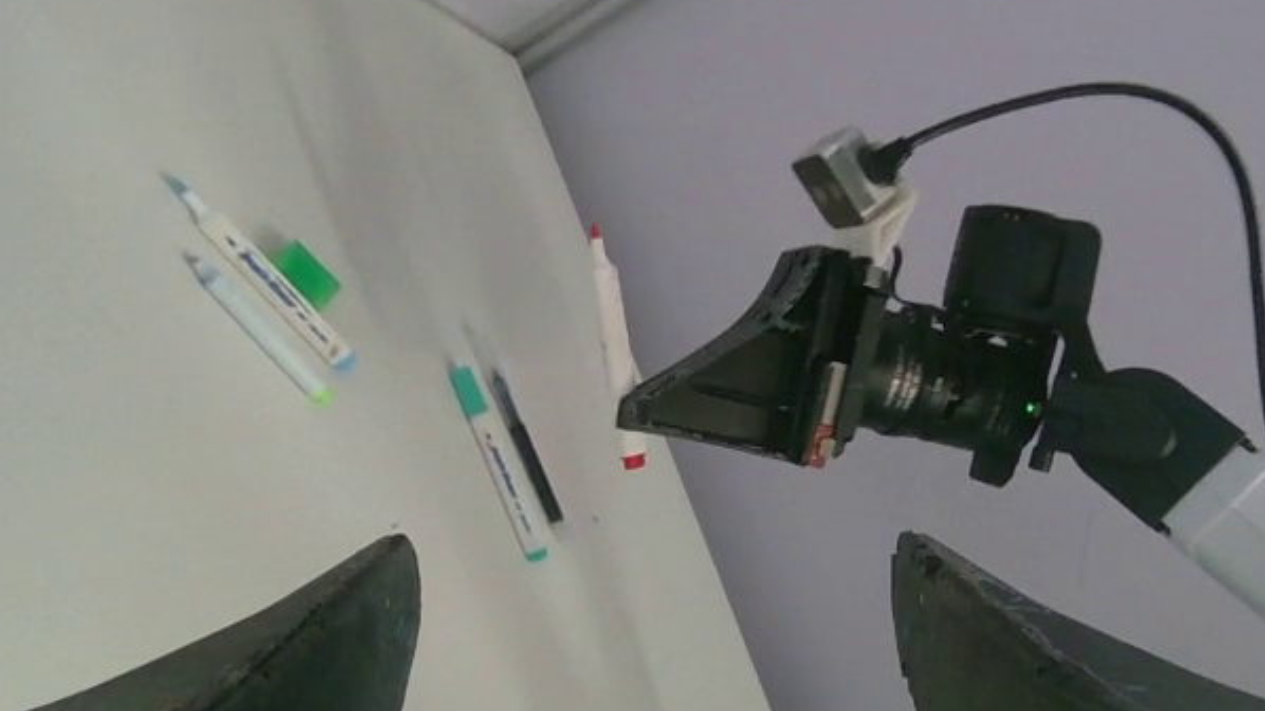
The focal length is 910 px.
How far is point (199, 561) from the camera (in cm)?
33.9
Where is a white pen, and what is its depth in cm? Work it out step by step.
Position in the image: (233, 295)
Endpoints: (189, 253), (329, 397)
Apparent size = √((329 − 189)² + (397 − 253)²) = 201 px
Actual size ≈ 8.5 cm
Depth = focal length × actual size / apparent size = 910 × 8.5 / 201 = 38.5 cm
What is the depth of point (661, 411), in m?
0.414
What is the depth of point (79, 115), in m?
0.368
